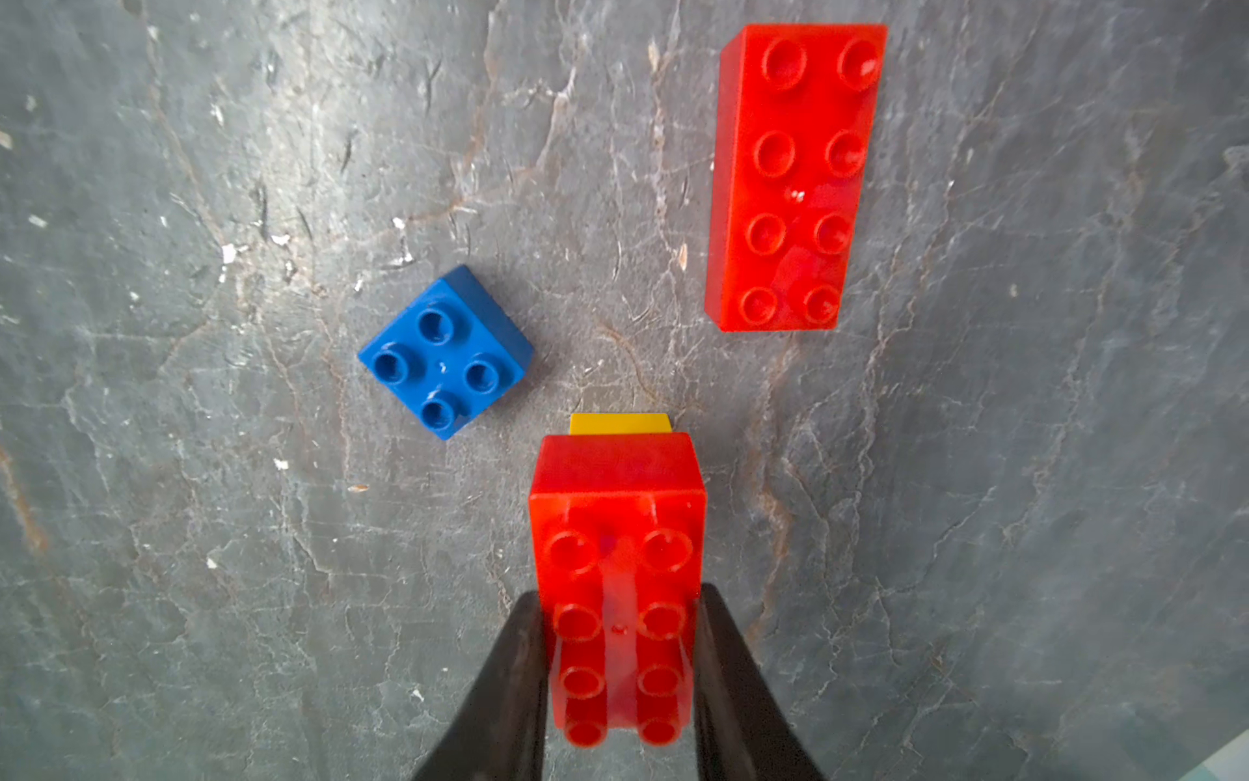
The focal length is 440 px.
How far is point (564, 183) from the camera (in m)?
0.12
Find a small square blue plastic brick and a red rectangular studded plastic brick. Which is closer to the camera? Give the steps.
Small square blue plastic brick: pixel (453, 353), depth: about 11.5 cm
Red rectangular studded plastic brick: pixel (618, 497), depth: about 8.0 cm
Comparison: 8.0 < 11.5
Closer: red rectangular studded plastic brick
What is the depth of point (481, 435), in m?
0.15
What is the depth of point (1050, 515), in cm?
16.9
